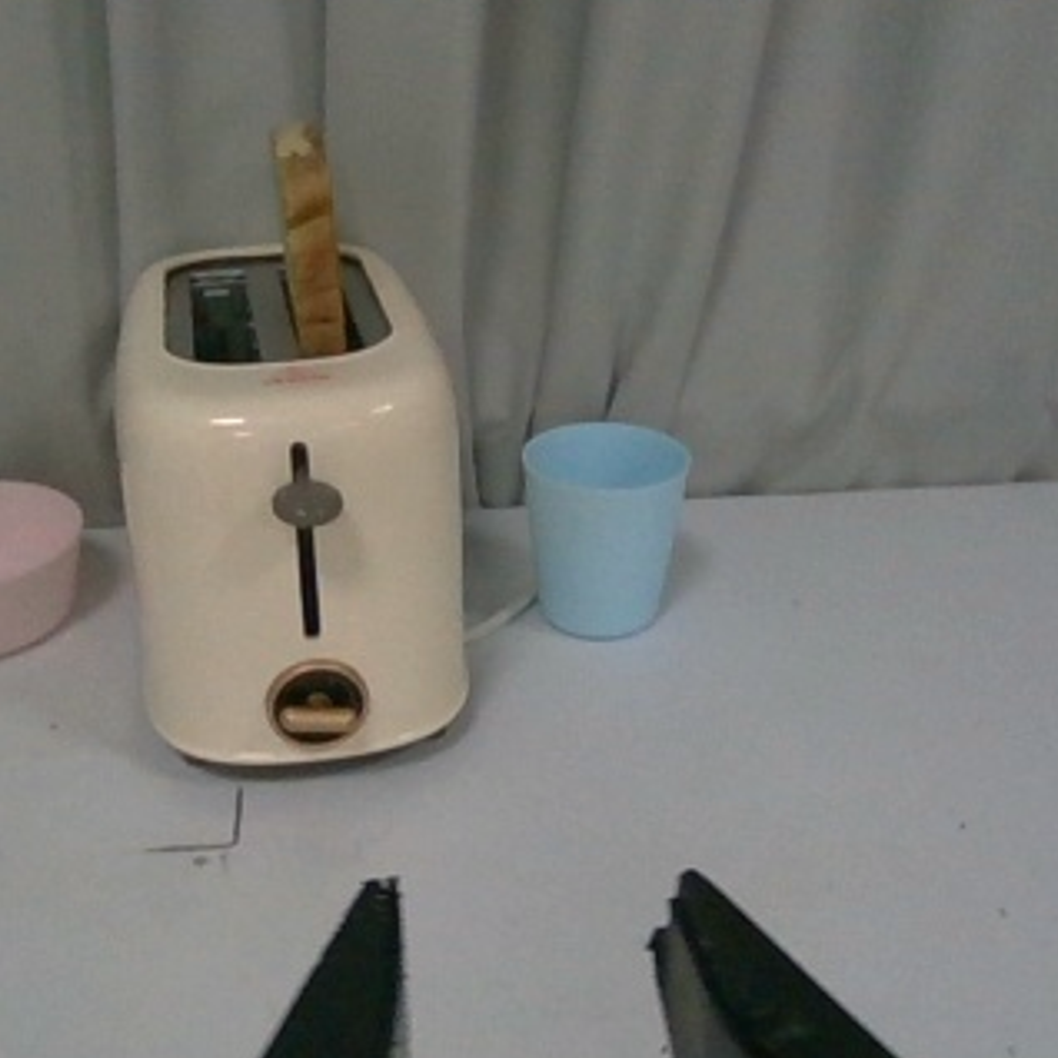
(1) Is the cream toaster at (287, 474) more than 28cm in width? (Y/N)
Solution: N
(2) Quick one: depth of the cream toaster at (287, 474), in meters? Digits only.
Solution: 0.469
